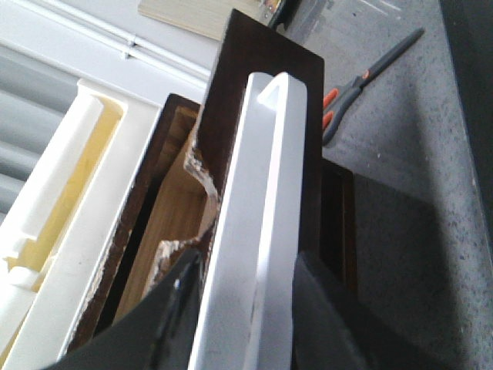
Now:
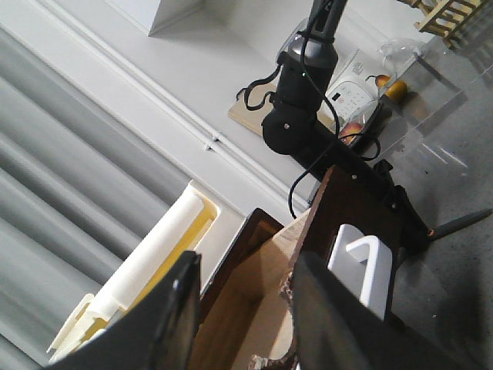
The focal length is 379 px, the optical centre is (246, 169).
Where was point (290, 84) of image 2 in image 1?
moved
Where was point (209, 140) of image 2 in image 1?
[126, 47]
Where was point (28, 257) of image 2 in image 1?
out of view
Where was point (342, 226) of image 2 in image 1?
[251, 76]
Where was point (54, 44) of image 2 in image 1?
out of view
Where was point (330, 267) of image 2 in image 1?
[241, 125]
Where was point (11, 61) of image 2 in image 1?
out of view
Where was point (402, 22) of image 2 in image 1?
out of view
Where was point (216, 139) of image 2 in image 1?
[134, 44]
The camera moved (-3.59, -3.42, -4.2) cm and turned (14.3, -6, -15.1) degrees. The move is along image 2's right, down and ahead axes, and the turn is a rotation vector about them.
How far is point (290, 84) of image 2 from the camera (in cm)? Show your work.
Same point in image 1: it moved, so can't triangulate
Depth by eye ≈ 42.1 cm
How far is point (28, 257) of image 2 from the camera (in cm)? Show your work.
Same point in image 1: out of view, so can't triangulate
Depth by eye ≈ 74.3 cm
